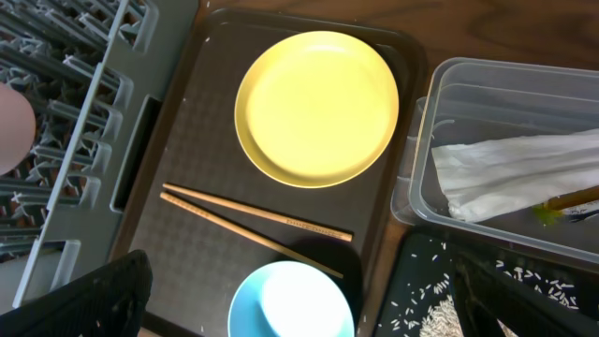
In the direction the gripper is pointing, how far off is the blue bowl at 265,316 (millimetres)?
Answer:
roughly 158 mm
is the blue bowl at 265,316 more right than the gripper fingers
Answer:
no
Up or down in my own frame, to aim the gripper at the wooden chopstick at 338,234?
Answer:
down
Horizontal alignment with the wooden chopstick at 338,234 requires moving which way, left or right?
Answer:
right
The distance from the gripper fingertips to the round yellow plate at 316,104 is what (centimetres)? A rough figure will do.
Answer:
roughly 29 cm
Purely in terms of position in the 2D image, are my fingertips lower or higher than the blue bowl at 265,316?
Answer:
higher
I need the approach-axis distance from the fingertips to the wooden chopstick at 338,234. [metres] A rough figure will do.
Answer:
roughly 0.20 m
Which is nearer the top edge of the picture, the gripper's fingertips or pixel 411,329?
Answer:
the gripper's fingertips
